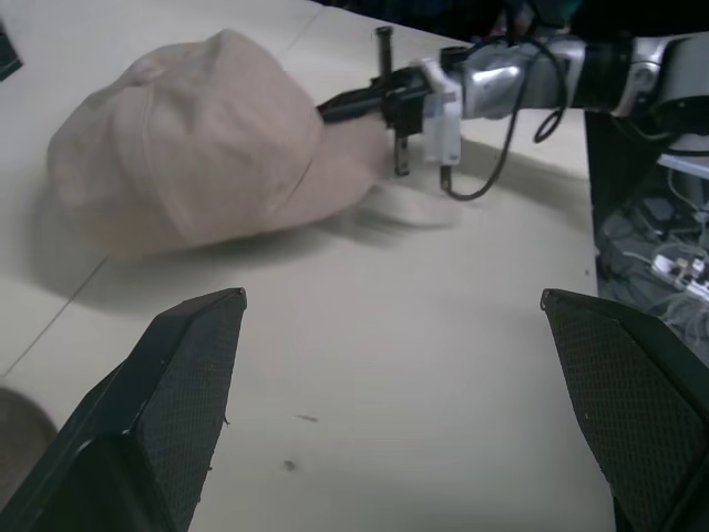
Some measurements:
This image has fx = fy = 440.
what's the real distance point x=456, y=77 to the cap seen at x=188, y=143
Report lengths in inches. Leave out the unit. 8.8
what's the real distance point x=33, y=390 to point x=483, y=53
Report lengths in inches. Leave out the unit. 16.7
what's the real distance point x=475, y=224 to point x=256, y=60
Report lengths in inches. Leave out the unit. 9.4
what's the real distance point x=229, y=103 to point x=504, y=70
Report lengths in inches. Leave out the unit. 8.9
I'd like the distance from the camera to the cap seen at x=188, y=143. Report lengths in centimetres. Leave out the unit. 30.2
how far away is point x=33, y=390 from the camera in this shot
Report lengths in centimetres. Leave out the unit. 28.2
